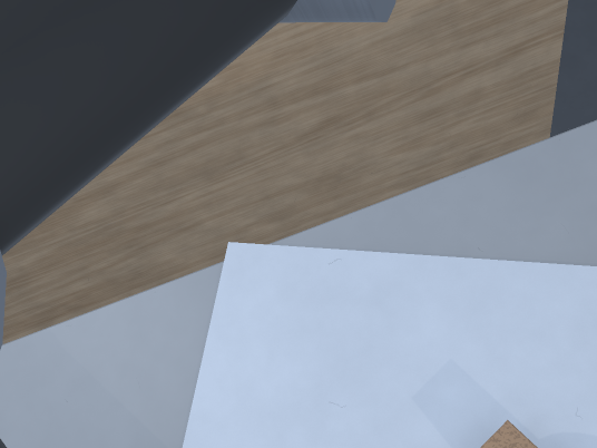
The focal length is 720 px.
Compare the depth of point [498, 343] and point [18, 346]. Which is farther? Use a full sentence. Of the two, point [498, 343] and point [18, 346], the farther is point [18, 346].
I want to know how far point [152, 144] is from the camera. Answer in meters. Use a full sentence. Point [152, 144] is at a depth of 0.954 meters.
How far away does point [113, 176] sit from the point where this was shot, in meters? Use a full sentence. The distance between the camera and point [113, 176] comes out to 0.989 meters.
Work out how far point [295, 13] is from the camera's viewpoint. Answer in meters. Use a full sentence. From where the picture was taken, point [295, 13] is about 0.367 meters away.
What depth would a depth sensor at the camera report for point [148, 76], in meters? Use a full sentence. The distance from the camera to point [148, 76] is 0.270 meters.
